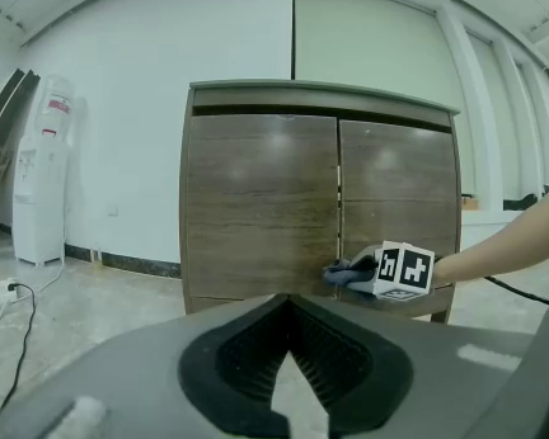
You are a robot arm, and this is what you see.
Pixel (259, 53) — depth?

88.8 cm

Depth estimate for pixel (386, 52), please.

99.1 cm

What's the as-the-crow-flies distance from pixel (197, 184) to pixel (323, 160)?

29.4 cm

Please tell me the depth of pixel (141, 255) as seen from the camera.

99.2 cm

